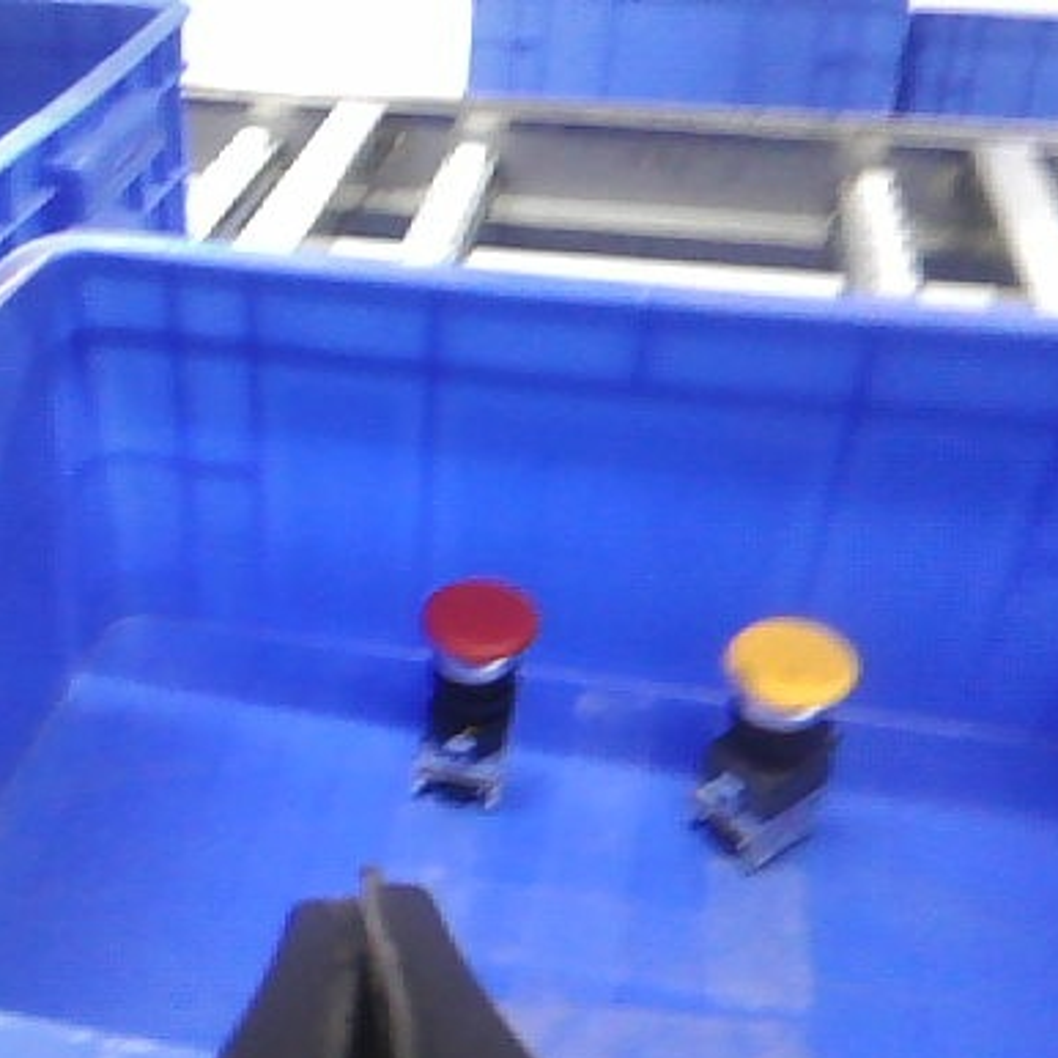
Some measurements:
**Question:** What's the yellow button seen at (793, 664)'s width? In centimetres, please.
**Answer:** 3.7 centimeters

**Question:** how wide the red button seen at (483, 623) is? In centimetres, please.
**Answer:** 3.7 centimeters

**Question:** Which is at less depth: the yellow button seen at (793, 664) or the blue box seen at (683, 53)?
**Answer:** the yellow button

